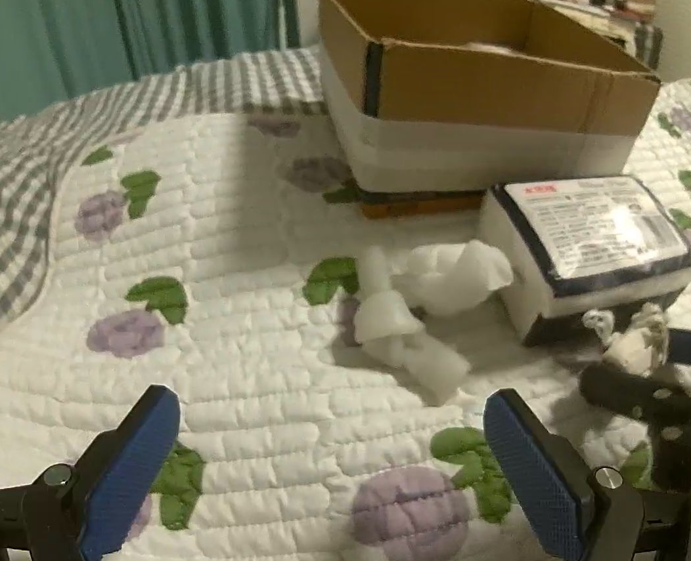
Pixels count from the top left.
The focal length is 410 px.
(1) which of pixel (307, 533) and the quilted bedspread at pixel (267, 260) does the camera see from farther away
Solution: the quilted bedspread at pixel (267, 260)
